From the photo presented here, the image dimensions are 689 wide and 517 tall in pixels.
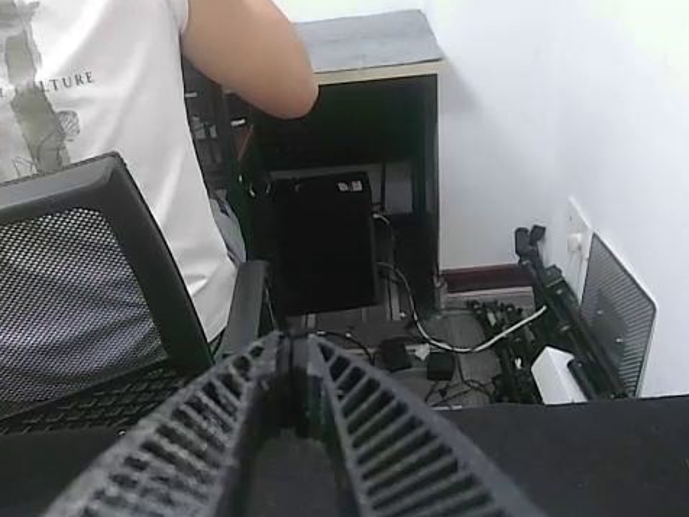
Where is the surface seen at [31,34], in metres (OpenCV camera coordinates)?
(-0.262, -0.188, 0.556)

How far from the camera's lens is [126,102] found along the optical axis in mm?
605

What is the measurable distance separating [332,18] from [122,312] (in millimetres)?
935

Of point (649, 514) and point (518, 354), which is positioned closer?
point (649, 514)

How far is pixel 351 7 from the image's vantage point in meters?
1.31

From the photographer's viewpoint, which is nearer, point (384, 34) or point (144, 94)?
point (144, 94)

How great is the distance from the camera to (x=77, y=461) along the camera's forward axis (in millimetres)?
458

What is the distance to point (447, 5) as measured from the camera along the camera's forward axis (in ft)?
4.14

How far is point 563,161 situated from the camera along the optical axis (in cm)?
124.3

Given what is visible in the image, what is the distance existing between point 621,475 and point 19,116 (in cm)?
54.9

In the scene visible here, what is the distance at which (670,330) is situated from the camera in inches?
36.24

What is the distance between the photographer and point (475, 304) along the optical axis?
141.2 centimetres

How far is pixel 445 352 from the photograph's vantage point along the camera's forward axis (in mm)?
1291

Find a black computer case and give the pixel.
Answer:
(322, 244)

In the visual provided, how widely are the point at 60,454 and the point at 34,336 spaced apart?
0.500ft

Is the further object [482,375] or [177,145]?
[482,375]

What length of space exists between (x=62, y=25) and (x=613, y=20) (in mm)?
790

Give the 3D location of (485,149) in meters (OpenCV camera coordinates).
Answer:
(0.295, -0.227, 1.377)
